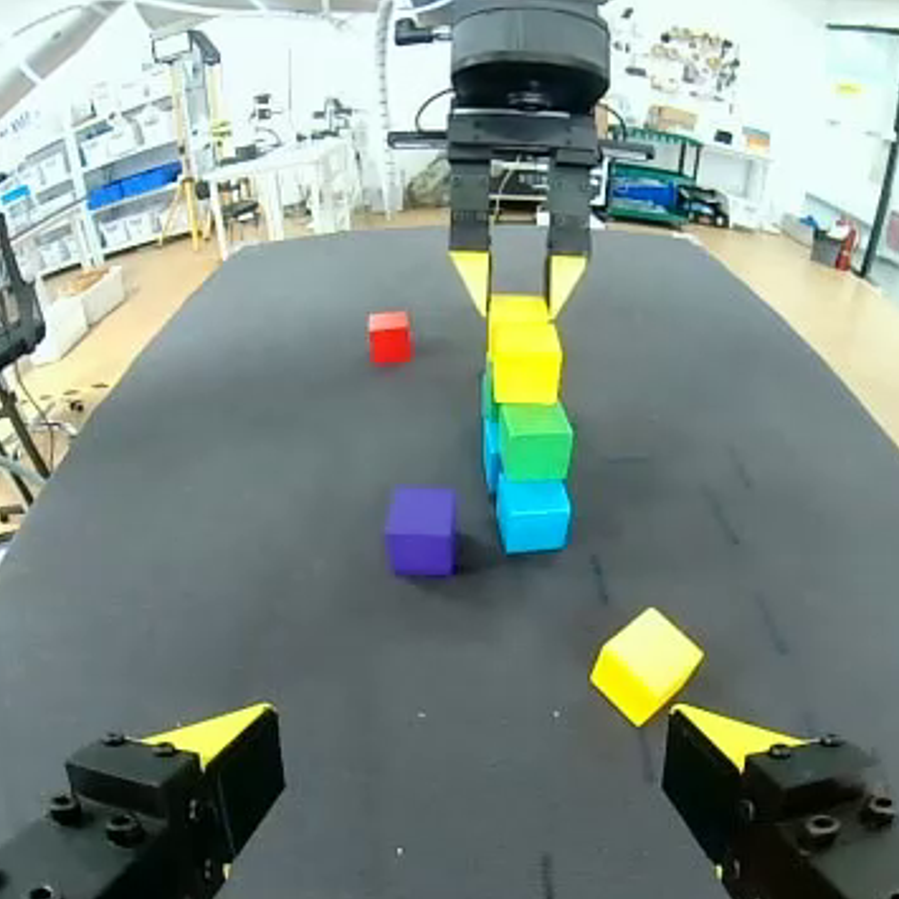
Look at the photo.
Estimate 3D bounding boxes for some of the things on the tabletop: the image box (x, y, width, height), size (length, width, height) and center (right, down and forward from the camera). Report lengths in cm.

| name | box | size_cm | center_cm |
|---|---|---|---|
| purple cube | [385, 486, 73, 91] | [3.0, 2.9, 3.0] | [-1.2, 4.1, 25.2] |
| blue cube | [496, 476, 76, 79] | [3.3, 2.4, 3.1] | [4.0, 3.4, 25.8] |

